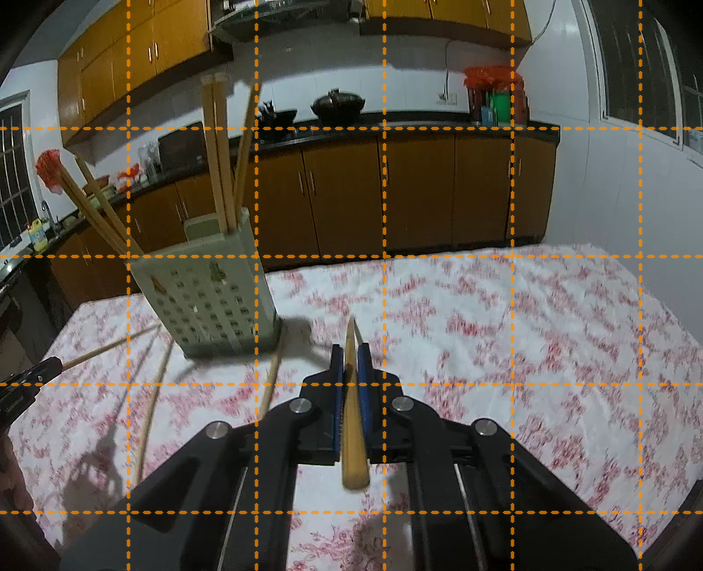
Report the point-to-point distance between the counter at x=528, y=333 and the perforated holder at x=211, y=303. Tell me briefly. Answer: approx 34.6 centimetres
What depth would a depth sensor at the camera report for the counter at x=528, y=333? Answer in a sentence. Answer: The depth is 26.1 centimetres.
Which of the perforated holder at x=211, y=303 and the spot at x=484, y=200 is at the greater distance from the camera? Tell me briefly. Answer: Looks like the spot at x=484, y=200.
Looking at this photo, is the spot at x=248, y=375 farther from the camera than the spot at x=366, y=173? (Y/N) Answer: N
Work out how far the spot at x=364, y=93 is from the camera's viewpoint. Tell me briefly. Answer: Roughly 150.2 centimetres.
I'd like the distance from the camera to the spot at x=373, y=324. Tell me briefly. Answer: Estimated at 30.9 centimetres.
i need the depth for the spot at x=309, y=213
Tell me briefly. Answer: 141.5 centimetres, roughly.
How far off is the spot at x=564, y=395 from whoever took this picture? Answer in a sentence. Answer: I'd estimate 18.3 centimetres.
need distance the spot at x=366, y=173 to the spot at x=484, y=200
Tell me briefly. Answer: About 71.5 centimetres.
